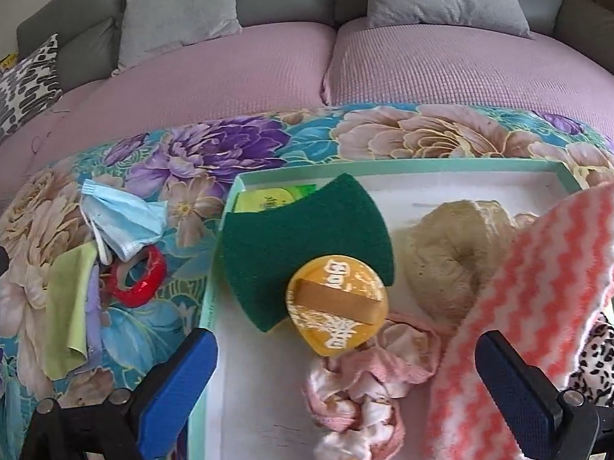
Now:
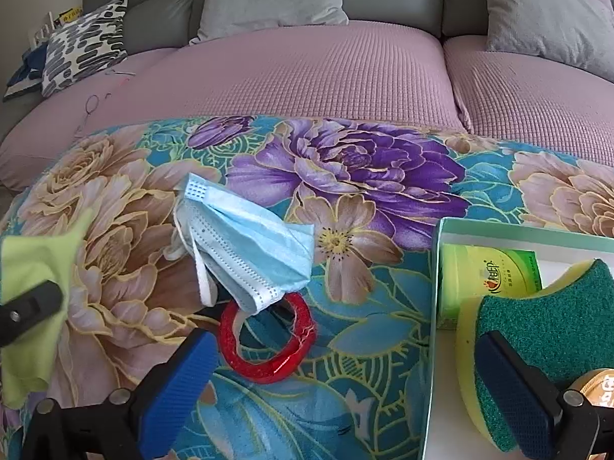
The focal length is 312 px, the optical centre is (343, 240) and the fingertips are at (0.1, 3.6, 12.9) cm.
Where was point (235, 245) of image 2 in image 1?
[115, 220]
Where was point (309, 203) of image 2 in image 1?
[173, 187]
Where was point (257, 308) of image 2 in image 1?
[126, 257]
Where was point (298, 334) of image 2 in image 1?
[149, 269]
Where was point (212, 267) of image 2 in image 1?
[105, 238]
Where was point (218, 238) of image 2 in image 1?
[107, 218]
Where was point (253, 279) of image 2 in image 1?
[124, 238]
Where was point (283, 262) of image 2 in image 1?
[142, 225]
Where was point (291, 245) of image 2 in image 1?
[147, 214]
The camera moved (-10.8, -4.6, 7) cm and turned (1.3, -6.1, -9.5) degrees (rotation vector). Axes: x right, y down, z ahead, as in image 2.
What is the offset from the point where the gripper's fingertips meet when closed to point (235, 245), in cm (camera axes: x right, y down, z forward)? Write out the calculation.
Same point in image 1: (115, 220)
Lens distortion: too large to triangulate
Estimated depth ≈ 16.0 cm
Right of the camera ≈ -5.8 cm
Down from the camera ≈ 0.3 cm
From the fingertips = (right, down, depth) - fingertips = (-5.8, 0.3, 16.0) - (0.1, 3.6, 12.9) = (-5.9, -3.3, 3.1) cm
Between the fingers? no
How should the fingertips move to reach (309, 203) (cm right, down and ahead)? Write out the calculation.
Same point in image 1: (173, 187)
Lens distortion: too large to triangulate
Estimated depth ≈ 23.4 cm
Right of the camera = (x - centre x) × depth / focal length = (309 - 343) × 23.4 / 312 = -2.5 cm
Down from the camera = (y - centre y) × depth / focal length = (203 - 240) × 23.4 / 312 = -2.8 cm
From the fingertips = (right, down, depth) - fingertips = (-2.5, -2.8, 23.4) - (0.1, 3.6, 12.9) = (-2.6, -6.4, 10.5) cm
Between the fingers? no
